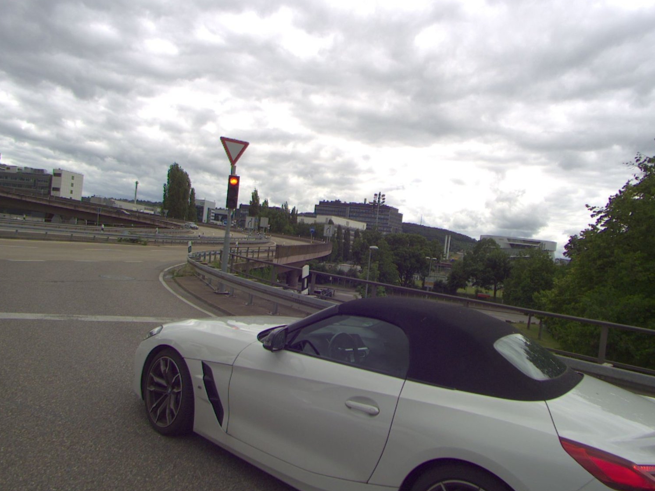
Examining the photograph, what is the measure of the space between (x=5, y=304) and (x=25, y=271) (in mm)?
5946

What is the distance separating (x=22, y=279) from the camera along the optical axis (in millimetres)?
11123

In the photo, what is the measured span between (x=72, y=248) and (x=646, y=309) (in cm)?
2840

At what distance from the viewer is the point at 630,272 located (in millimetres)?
13741

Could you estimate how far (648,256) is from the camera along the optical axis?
14.3 metres

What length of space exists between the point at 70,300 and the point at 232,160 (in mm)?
5623

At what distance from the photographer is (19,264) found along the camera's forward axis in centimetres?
1438

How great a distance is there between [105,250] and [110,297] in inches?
753

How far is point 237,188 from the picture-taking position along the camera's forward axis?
40.4 ft

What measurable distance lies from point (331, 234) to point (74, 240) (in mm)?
35821

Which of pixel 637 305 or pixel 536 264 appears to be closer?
pixel 637 305

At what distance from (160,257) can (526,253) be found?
1968 inches

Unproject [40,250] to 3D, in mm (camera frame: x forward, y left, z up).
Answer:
(21388, 13642, -260)

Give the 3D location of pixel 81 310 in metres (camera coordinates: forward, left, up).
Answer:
(8.14, 4.50, -1.15)

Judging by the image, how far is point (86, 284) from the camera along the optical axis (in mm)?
11757

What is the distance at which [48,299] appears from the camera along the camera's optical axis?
8.81 m

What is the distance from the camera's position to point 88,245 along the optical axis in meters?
29.2

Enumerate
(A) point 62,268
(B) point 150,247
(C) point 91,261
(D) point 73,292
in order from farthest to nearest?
(B) point 150,247
(C) point 91,261
(A) point 62,268
(D) point 73,292

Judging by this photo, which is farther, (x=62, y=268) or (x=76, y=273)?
(x=62, y=268)

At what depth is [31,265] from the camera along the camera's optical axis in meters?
14.5

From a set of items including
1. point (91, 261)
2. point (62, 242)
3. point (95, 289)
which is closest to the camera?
point (95, 289)

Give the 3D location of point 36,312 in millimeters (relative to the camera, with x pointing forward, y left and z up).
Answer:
(7432, 4841, -1081)

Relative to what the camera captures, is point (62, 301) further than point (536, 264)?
No
